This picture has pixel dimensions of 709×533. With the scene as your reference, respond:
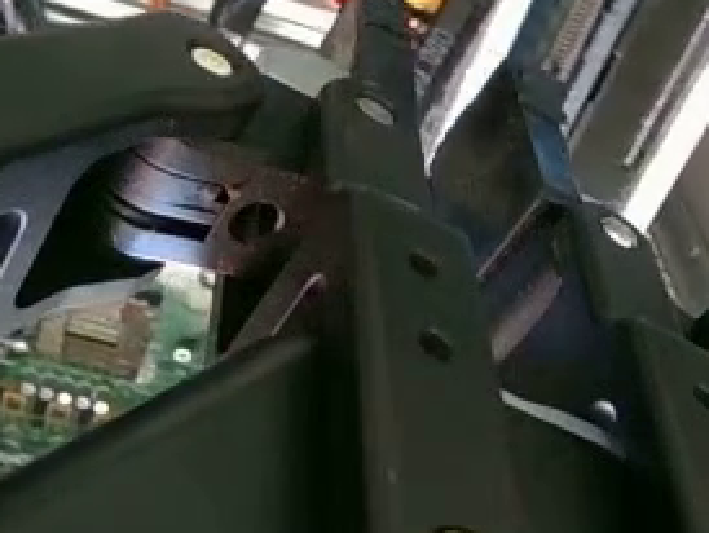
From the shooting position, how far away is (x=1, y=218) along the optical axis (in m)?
0.090

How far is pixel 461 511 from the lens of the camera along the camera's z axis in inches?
2.76

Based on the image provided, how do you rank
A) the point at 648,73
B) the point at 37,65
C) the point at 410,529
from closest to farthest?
the point at 410,529, the point at 37,65, the point at 648,73

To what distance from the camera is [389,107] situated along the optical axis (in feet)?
0.400

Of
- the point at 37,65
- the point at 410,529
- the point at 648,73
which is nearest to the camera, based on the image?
the point at 410,529

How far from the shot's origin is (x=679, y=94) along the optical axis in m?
0.186

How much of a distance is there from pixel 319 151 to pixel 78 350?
0.316 metres

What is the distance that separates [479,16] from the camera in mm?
189

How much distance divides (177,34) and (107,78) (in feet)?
0.050

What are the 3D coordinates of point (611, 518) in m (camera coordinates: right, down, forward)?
(0.021, 0.020, 0.087)

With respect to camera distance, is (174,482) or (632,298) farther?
(632,298)

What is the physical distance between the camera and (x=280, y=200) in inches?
4.40

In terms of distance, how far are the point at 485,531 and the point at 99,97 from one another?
0.176 ft

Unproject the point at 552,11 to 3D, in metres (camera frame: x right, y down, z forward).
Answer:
(0.036, -0.047, 0.184)

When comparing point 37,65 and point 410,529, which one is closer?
point 410,529

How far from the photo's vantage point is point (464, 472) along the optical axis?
0.074 metres

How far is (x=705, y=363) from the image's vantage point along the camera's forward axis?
0.335 ft

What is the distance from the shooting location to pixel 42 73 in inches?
3.74

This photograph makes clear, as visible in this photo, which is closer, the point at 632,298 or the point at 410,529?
the point at 410,529

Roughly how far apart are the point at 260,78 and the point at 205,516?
2.31 inches

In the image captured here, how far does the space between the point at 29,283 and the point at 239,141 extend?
2.7 centimetres

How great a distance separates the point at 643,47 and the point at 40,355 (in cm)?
29.6

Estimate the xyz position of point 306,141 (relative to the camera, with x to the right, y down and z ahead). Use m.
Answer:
(-0.005, -0.014, 0.116)
